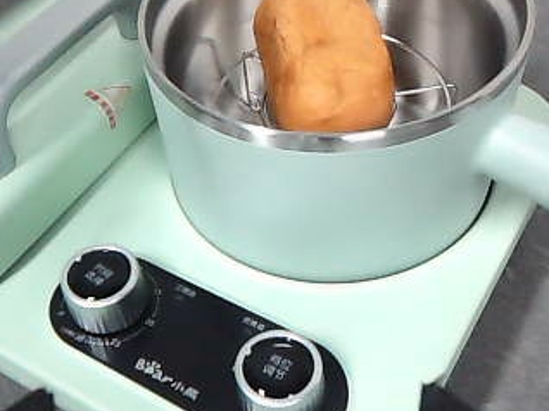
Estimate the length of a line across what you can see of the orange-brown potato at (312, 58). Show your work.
True size ≈ 5.2 cm
Opposite edges: (263, 69), (386, 42)
Apparent size = √((386 − 263)² + (69 − 42)²) = 126 px
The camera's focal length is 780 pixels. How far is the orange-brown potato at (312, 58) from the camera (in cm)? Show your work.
Depth = focal length × true size ÷ apparent size = 780 × 5.2 ÷ 126 = 32.2 cm
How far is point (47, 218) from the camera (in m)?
0.357
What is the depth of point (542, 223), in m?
0.415
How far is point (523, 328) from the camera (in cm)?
37.5
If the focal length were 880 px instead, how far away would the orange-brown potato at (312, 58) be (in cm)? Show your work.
Depth = focal length × true size ÷ apparent size = 880 × 5.2 ÷ 126 = 36.3 cm
